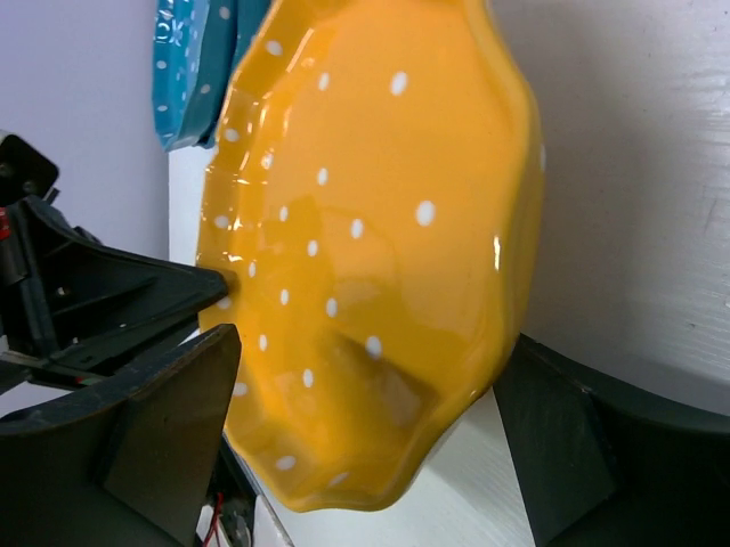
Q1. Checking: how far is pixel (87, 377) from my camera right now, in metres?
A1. ~0.215 m

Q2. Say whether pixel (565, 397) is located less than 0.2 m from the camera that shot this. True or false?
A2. true

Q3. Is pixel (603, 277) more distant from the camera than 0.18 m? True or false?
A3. false

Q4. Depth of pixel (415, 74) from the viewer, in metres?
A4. ~0.161 m

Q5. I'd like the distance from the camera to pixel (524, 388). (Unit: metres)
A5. ~0.114 m

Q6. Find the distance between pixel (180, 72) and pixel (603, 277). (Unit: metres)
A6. ~0.395 m

